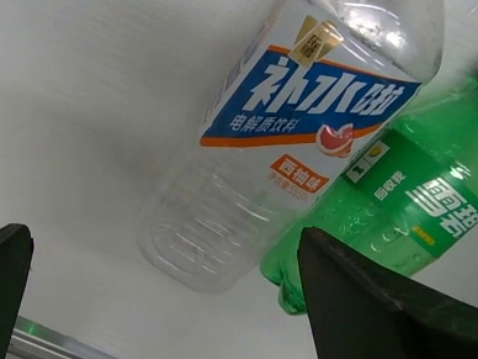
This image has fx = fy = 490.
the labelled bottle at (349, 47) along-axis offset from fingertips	7 centimetres
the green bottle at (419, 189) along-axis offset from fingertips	5 centimetres
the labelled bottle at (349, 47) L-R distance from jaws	7 centimetres right
